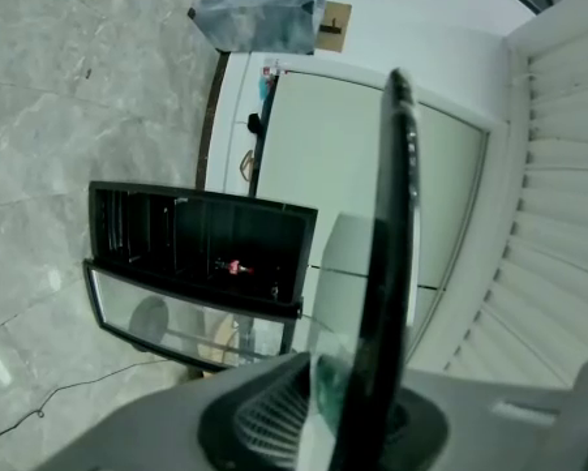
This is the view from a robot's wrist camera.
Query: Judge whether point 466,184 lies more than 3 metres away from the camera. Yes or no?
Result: no
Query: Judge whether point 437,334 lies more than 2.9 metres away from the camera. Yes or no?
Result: no
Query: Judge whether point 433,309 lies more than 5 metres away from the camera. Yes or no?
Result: no
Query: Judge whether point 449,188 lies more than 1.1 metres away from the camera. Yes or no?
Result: yes
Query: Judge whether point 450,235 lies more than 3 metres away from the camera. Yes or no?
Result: no
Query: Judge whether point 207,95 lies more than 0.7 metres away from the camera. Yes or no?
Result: yes
